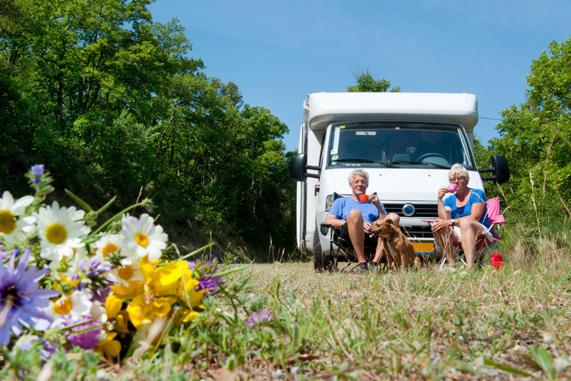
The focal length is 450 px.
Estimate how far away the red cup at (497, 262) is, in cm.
444.5
